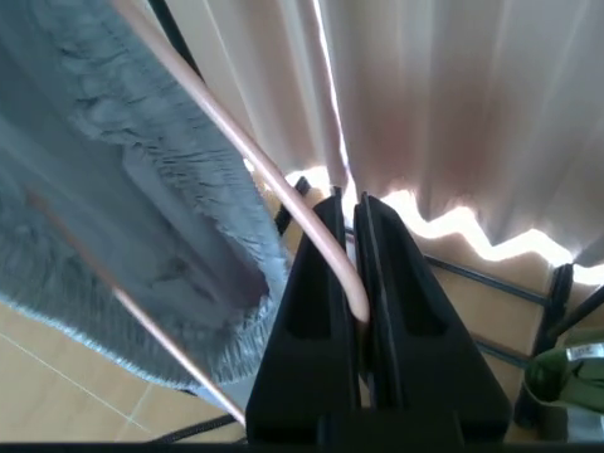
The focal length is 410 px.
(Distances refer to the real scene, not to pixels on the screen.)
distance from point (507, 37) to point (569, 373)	19.1 inches
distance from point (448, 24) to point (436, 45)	1.9 inches
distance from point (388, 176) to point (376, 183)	1.9 inches
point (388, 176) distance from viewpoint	41.2 inches
